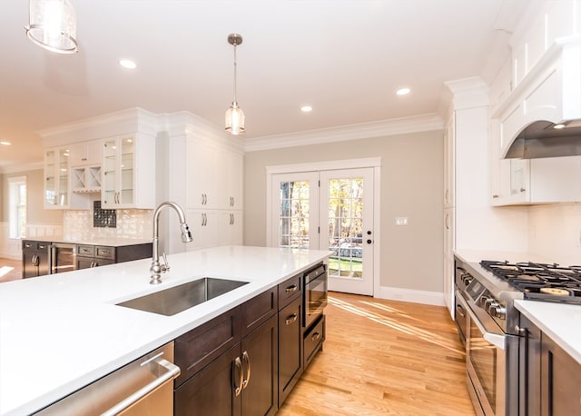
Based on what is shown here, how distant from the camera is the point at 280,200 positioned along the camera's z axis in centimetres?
490

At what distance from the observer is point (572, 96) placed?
119 centimetres

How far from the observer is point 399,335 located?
113 inches

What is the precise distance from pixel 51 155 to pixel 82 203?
99cm

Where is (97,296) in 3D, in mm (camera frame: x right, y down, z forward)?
(-824, 378, 1179)

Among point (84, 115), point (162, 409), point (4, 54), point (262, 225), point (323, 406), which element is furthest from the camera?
point (262, 225)

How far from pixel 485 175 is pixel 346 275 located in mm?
2355

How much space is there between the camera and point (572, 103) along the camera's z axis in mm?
1188

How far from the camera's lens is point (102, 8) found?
73.3 inches

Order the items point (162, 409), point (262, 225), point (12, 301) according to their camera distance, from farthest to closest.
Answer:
point (262, 225) > point (12, 301) > point (162, 409)

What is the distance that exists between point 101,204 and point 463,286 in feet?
16.2

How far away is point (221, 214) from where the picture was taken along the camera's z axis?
4.51 meters

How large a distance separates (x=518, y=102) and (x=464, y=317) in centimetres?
162

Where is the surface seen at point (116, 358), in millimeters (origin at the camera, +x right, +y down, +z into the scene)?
(-435, 376, 691)

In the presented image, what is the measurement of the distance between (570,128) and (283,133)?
366cm

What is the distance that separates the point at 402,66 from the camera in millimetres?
2584

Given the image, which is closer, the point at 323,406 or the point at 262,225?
the point at 323,406

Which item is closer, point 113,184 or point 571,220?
point 571,220

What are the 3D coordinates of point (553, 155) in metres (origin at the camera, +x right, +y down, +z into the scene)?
(1.71, -0.34, 1.80)

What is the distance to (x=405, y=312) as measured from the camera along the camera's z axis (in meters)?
3.50

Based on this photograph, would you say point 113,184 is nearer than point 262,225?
Yes

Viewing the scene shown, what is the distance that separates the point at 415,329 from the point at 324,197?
2.27 m

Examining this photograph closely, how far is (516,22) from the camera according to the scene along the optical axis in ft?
6.36
